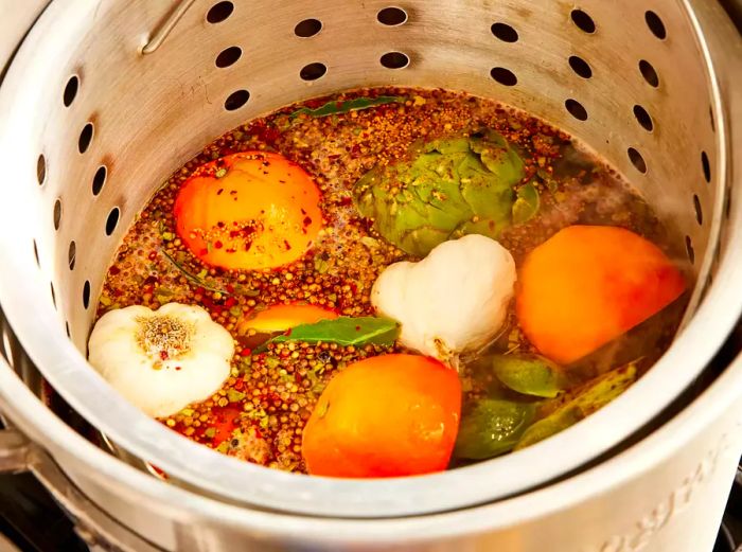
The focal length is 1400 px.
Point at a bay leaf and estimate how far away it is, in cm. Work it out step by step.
Location: (343, 332)
Opposite edges: (255, 351), (399, 328)
Size in pixels = √((399 − 255)² + (351 − 328)²) = 146 px
Real size ≈ 6.6 cm
Distance from the camera = focal length × real size ÷ size in pixels = 1400 × 6.6 ÷ 146 = 63.3 cm
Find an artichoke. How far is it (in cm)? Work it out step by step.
Location: (442, 191)
Opposite edges: (361, 214), (523, 167)
Size in pixels = √((523 − 361)² + (214 − 167)²) = 169 px
Real size ≈ 8.0 cm
Distance from the camera = focal length × real size ÷ size in pixels = 1400 × 8.0 ÷ 169 = 66.3 cm
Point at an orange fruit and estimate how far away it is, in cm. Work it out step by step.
Location: (592, 289)
Opposite edges: (519, 317), (668, 260)
Size in pixels = √((668 − 519)² + (317 − 260)²) = 160 px
Real size ≈ 7.0 cm
Distance from the camera = focal length × real size ÷ size in pixels = 1400 × 7.0 ÷ 160 = 61.2 cm
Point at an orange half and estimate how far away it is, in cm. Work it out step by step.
Location: (248, 211)
Opposite edges: (175, 215), (319, 208)
Size in pixels = √((319 − 175)² + (215 − 208)²) = 144 px
Real size ≈ 6.9 cm
Distance from the camera = focal length × real size ÷ size in pixels = 1400 × 6.9 ÷ 144 = 67.1 cm
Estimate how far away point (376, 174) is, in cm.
69.4
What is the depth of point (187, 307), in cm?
65.3
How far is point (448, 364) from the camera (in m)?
0.622
